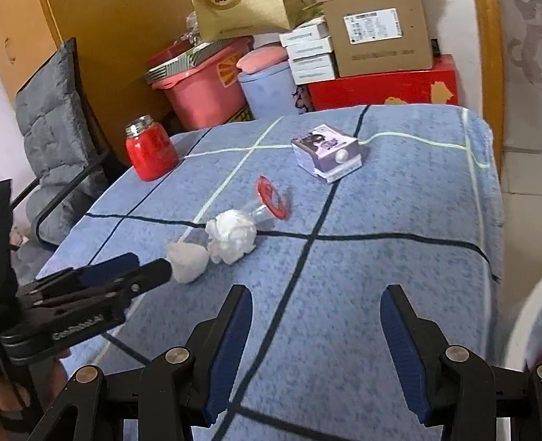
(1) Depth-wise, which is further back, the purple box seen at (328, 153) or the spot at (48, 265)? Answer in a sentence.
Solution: As for the purple box seen at (328, 153) and the spot at (48, 265), the farther away is the spot at (48, 265).
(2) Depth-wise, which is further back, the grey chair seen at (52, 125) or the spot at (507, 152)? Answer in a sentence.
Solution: As for the grey chair seen at (52, 125) and the spot at (507, 152), the farther away is the spot at (507, 152).
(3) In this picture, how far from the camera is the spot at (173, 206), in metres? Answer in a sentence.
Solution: Seen from the camera, the spot at (173, 206) lies at a depth of 0.426 metres.
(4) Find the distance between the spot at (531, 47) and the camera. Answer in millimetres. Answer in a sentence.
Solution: Relative to the camera, the spot at (531, 47) sits at a depth of 705 millimetres.
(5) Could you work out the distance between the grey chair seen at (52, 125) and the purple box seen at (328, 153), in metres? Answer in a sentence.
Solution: The Euclidean distance from the grey chair seen at (52, 125) to the purple box seen at (328, 153) measures 0.665 metres.
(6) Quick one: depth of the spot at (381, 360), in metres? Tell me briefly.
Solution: The spot at (381, 360) sits 0.176 metres from the camera.
